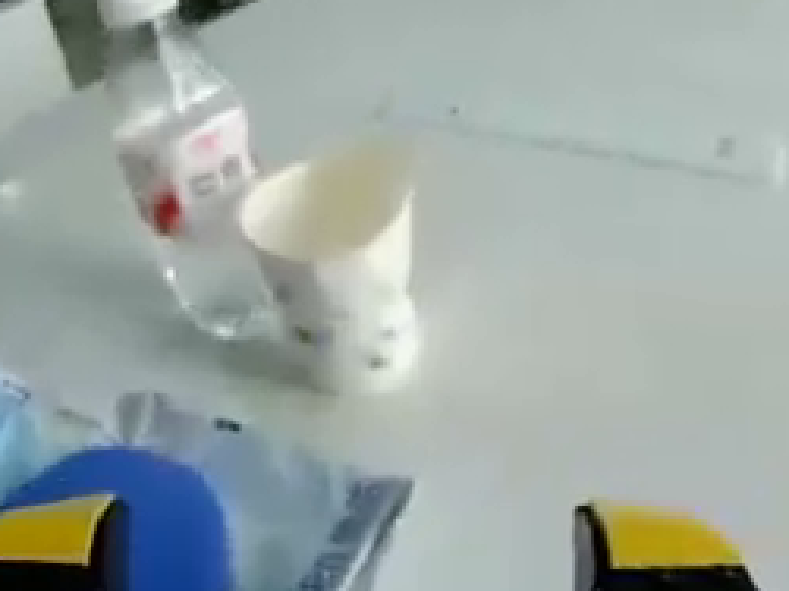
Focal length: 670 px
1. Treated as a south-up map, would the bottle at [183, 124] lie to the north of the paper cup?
No
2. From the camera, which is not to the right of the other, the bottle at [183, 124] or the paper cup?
The bottle
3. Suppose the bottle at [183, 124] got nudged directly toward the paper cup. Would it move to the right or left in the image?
Right
